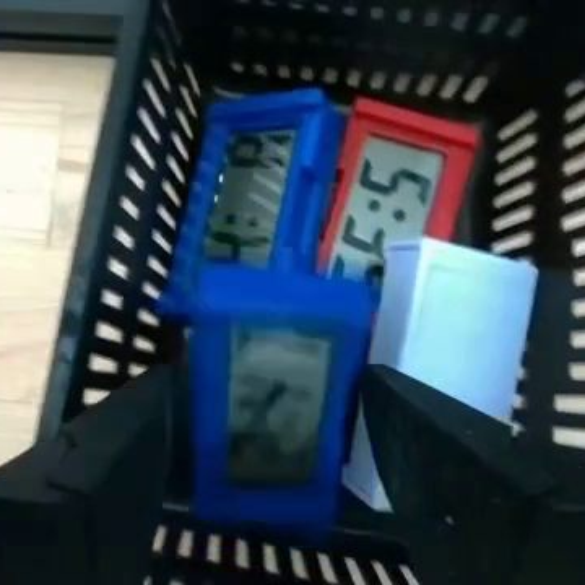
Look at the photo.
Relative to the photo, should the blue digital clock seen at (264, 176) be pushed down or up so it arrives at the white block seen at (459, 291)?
Down.
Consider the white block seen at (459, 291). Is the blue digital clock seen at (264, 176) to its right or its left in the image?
Left.
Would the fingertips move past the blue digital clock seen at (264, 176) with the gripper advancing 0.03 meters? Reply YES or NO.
NO.
